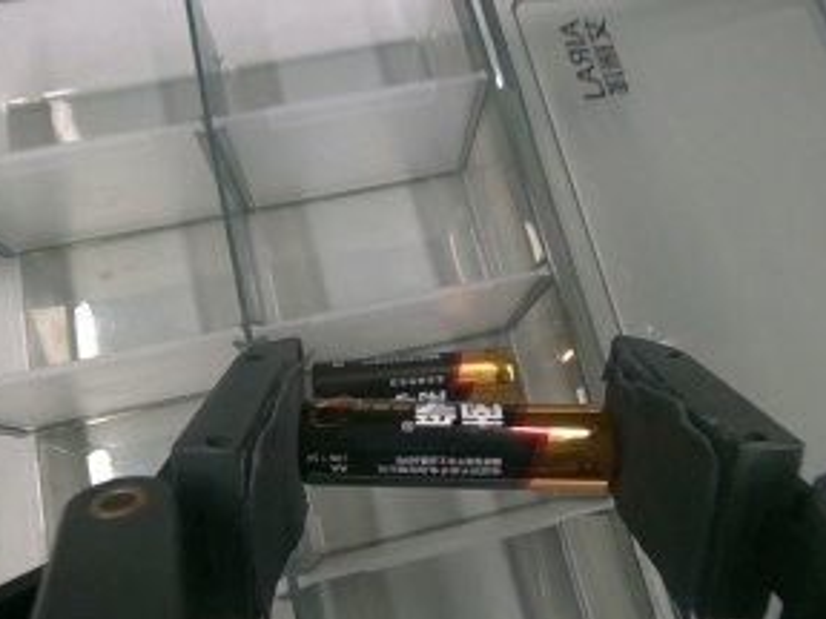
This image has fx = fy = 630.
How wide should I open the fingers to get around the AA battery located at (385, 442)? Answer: 1.1 centimetres
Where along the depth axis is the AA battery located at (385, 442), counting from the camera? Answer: 8.3 centimetres
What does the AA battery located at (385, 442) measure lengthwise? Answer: 4.2 centimetres
